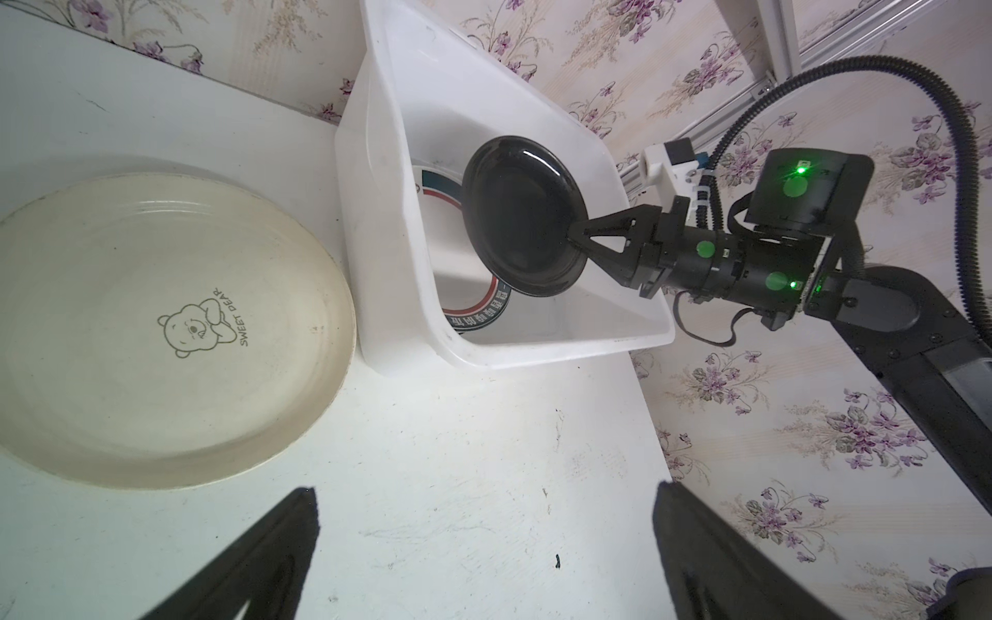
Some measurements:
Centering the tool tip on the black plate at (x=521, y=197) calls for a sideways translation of 3.8 cm to the right.
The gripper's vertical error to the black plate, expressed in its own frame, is 2.0 cm up.
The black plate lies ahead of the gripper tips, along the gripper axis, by 30.5 cm.
